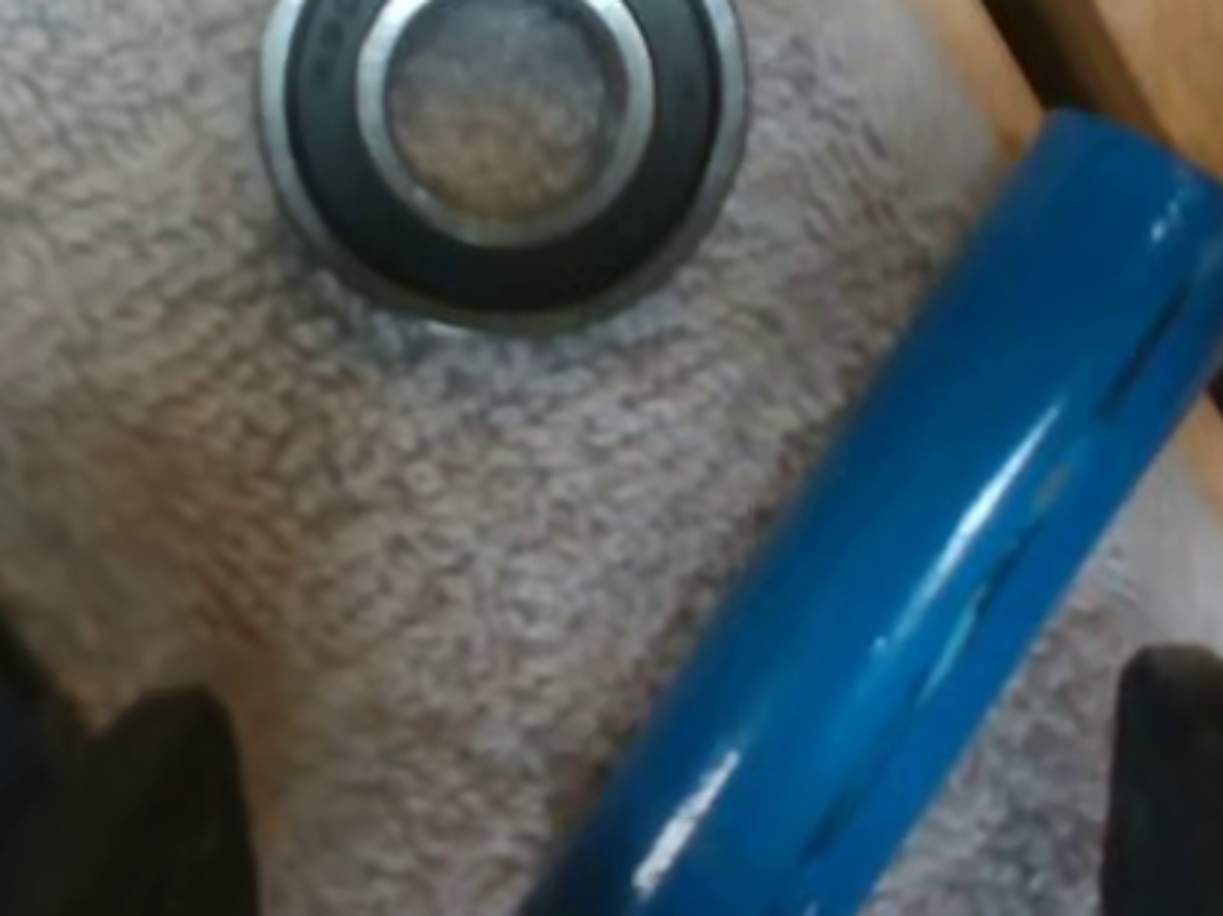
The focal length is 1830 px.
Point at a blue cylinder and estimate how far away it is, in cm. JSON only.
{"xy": [821, 710], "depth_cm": 11.2}
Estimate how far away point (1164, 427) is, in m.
0.115
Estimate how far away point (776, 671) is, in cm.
11.3
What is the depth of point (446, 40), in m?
0.114
